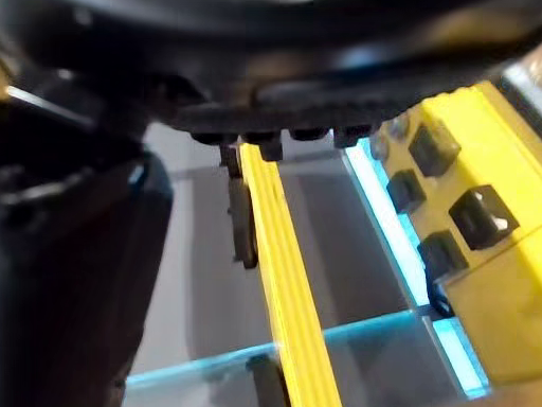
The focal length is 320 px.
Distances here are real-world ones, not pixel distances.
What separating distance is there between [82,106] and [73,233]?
2.3 centimetres

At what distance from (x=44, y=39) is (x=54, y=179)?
23 mm

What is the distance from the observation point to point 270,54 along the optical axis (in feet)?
0.15

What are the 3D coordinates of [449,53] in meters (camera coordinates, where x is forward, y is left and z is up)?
(0.046, -0.025, 0.021)

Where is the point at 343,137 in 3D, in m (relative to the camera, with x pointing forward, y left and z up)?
(0.090, -0.020, 0.018)

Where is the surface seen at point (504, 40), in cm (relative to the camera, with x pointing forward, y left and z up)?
(4.4, -3.2, 2.2)

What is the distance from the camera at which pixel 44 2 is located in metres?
0.04

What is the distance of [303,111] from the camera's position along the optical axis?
0.213ft

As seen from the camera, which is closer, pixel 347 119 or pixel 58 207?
pixel 58 207

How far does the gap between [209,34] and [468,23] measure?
3.4 cm

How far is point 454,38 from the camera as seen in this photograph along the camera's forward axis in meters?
0.04

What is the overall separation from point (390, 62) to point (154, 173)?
0.04m

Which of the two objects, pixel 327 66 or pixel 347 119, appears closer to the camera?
pixel 327 66

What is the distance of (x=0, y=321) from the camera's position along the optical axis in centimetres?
3.7

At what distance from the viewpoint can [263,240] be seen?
1.432ft

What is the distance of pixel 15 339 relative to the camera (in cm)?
3.9

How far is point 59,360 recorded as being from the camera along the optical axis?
0.04 metres

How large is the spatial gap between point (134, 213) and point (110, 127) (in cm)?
1.5

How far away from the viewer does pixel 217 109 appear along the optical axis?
6.0 centimetres

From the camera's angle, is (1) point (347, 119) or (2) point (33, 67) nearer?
(2) point (33, 67)
